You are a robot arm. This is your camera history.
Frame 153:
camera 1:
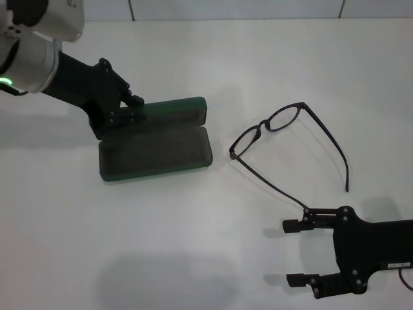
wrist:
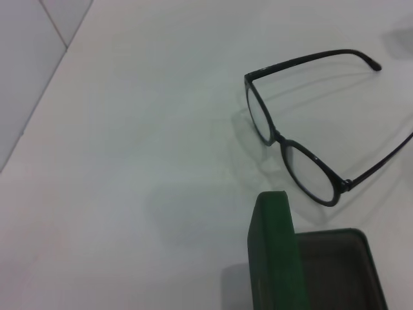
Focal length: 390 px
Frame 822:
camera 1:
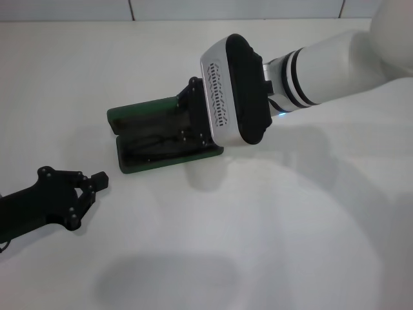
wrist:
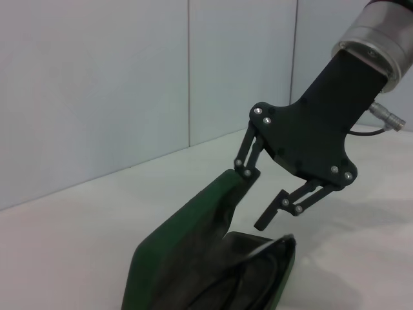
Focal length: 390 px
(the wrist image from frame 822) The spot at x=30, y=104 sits 43.9 centimetres from the camera.
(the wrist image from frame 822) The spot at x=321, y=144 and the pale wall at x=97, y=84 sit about 31.1 centimetres from each other.
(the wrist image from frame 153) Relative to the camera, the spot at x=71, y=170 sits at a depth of 39.1 centimetres.
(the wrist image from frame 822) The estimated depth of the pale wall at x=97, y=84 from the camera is 50.3 centimetres.
